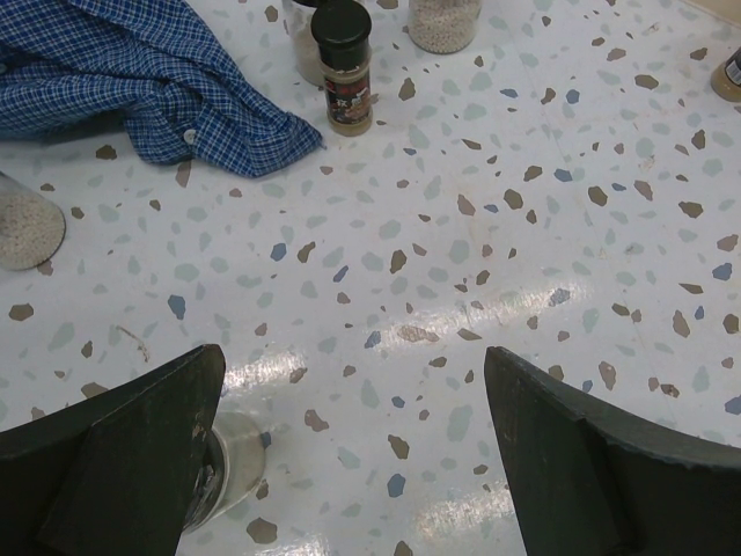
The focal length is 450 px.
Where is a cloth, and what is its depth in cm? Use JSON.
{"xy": [78, 58], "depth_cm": 35.9}
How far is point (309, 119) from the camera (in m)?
0.40
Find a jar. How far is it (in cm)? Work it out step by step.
Pixel: (441, 23)
Edges: (408, 26), (476, 26)
Size in pixels = 476 - 408 = 68 px
True size ~ 6.1 cm
Distance from the camera = focal length * true size / size in pixels = 450 * 6.1 / 68 = 40.4 cm
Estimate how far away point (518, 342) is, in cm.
34.1
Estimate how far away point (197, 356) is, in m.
0.13
